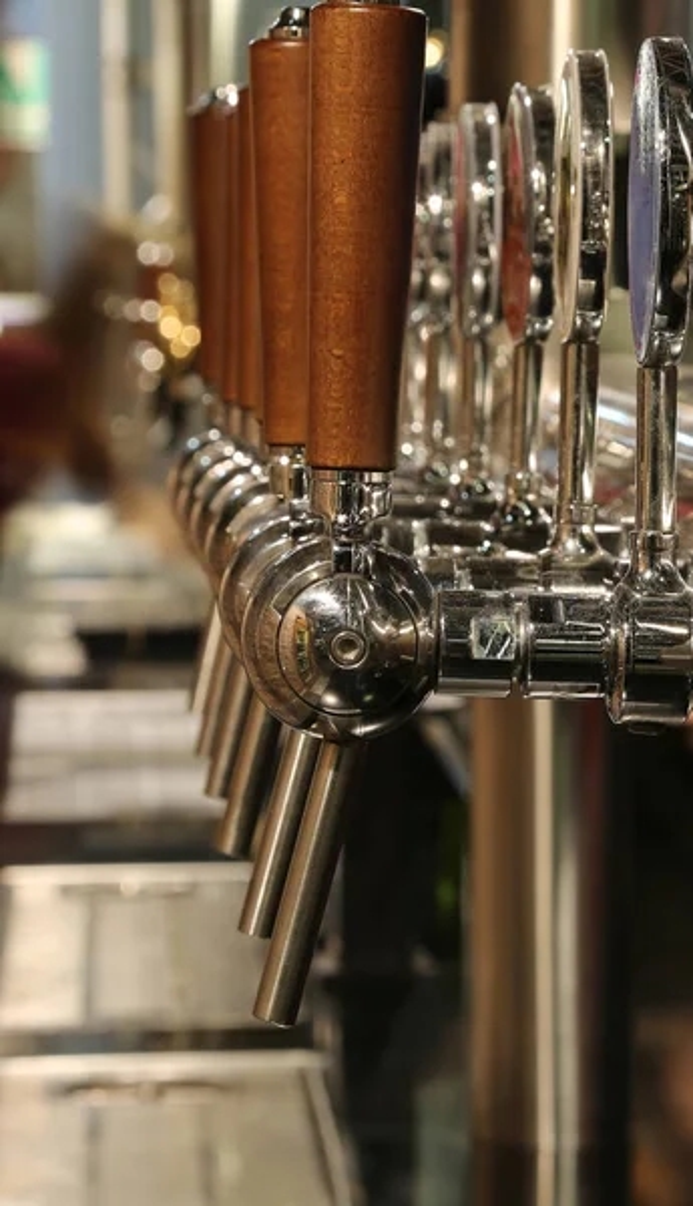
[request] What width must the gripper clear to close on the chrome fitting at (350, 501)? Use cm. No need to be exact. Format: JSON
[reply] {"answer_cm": 2}
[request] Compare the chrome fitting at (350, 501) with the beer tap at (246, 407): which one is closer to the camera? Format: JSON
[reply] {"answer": "chrome fitting"}
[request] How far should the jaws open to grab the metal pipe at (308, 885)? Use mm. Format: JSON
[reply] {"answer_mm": 12}
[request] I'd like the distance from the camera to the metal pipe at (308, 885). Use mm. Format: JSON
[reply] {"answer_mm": 958}
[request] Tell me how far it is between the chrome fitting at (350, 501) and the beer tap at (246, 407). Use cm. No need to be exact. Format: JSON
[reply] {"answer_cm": 30}
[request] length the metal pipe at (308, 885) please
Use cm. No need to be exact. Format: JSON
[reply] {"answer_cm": 8}
